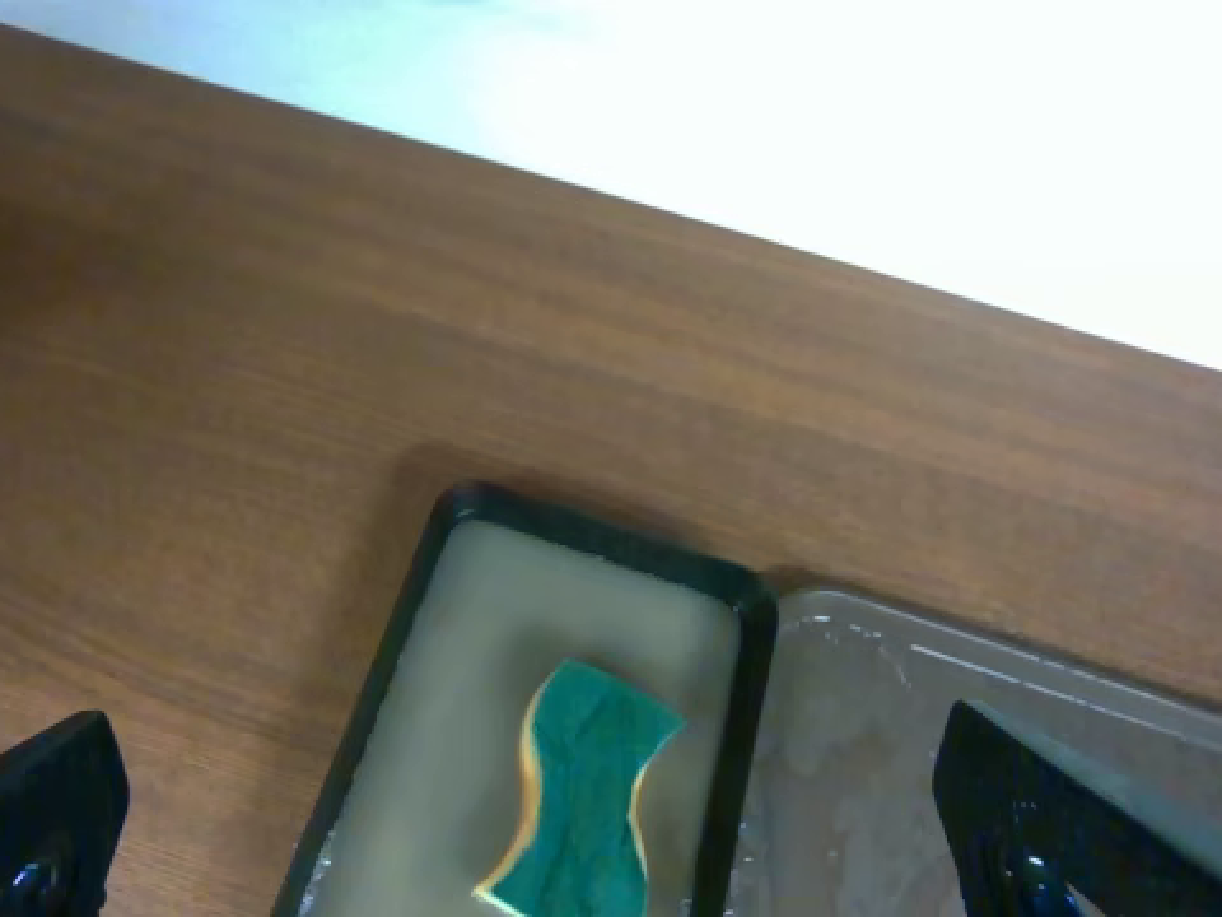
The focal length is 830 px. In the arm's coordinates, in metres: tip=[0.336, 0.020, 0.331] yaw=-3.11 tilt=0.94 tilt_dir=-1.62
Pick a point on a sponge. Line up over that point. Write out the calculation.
Sponge: pixel (571, 874)
Where the gripper would land: (457, 856)
Error right in the image ≈ 0.051 m
Error up in the image ≈ -0.008 m
Image right, in the arm's axes = (cos(yaw), sin(yaw)) = (cos(-3.11), sin(-3.11)) = (-1.000, -0.032)
Image up, in the arm's axes = (-sin(yaw), cos(yaw)) = (0.032, -1.000)
Move = error right × image right + error up × image up = 0.051 × (-1.000, -0.032) + (-0.008) × (0.032, -1.000) = (-0.051, 0.006) m
Target = tip + move = (0.336, 0.020) + (-0.051, 0.006) = (0.285, 0.026) m
Length of the move = √((-0.051)² + 0.006²) = 0.051 m
Lined up before moving (within 0.02 m)? 0.051 ≥ 0.02, so no
